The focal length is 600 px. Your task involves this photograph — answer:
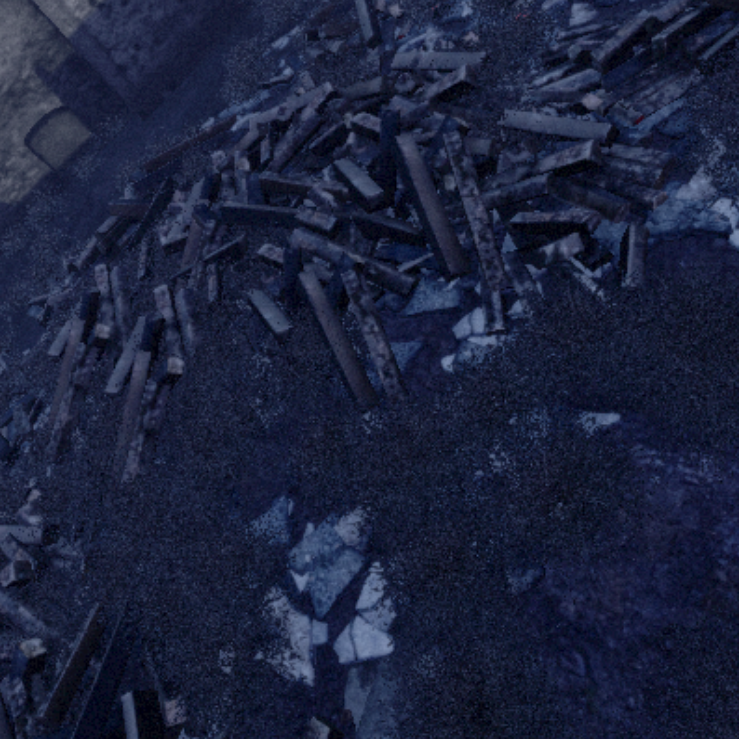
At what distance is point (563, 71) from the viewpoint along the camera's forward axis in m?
6.73

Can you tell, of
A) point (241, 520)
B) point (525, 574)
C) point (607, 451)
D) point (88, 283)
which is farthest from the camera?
point (88, 283)

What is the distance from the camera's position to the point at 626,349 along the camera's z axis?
442cm

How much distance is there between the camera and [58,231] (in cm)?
1211

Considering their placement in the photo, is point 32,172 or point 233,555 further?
point 32,172

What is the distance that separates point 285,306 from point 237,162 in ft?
10.6

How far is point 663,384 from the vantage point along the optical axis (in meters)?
4.22

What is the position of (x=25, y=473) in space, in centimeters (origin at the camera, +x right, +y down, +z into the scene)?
(-483, 145, 776)

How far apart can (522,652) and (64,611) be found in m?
4.68

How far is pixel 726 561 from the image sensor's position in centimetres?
379

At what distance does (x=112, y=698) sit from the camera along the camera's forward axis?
15.8 ft

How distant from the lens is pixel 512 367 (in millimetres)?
4933

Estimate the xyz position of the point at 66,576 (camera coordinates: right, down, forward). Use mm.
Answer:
(-3370, 2283, 6195)

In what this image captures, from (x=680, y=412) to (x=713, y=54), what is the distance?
11.0 feet

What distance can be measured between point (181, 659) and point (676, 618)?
3.68 m

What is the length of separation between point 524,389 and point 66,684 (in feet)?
15.3

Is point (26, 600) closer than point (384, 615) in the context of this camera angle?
No

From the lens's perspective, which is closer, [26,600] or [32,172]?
[26,600]

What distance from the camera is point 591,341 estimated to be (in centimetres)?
481

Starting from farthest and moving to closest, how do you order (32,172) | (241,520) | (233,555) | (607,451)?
1. (32,172)
2. (241,520)
3. (233,555)
4. (607,451)

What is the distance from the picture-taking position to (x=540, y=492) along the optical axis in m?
4.29

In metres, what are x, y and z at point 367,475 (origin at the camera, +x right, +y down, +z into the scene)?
(-0.04, 0.87, 4.92)

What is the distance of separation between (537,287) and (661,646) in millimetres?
2923
